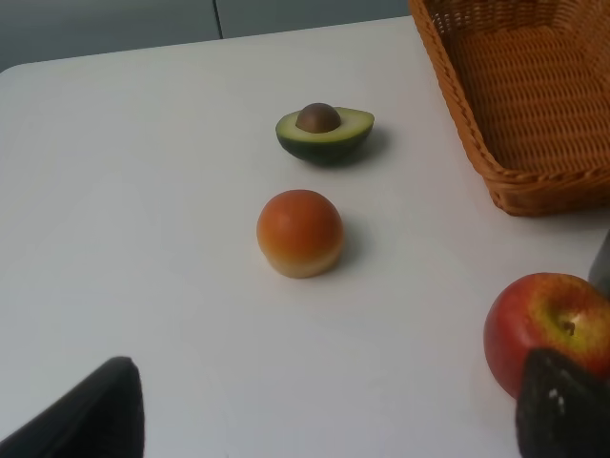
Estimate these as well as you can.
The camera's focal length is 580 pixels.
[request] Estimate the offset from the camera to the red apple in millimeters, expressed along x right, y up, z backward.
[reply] (144, -51, -347)
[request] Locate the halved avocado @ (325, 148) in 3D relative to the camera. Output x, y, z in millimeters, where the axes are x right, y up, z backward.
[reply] (18, 66, -497)
